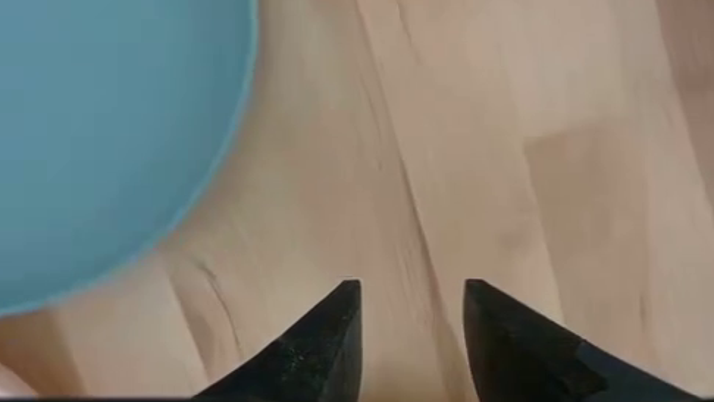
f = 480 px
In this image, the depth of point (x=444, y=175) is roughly 7.0 in.
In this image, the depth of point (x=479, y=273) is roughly 7.2 in.
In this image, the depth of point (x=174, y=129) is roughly 6.5 in.
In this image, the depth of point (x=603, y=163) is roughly 7.2 in.
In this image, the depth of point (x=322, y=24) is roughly 6.6 in.
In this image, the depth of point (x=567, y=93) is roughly 7.1 in.
